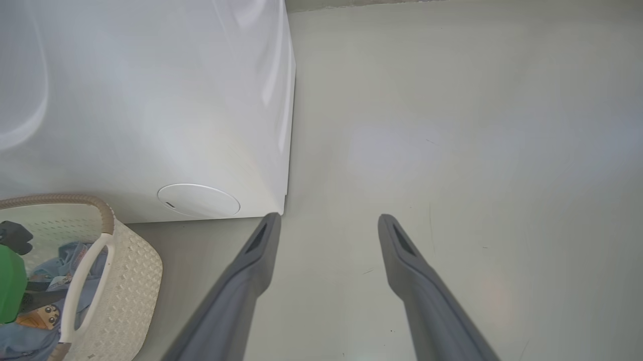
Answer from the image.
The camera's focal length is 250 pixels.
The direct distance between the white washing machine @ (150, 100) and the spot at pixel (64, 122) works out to 9cm.
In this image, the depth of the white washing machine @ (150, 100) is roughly 19cm.
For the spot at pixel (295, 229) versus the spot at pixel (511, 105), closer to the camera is the spot at pixel (295, 229).
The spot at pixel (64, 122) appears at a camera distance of 20cm.
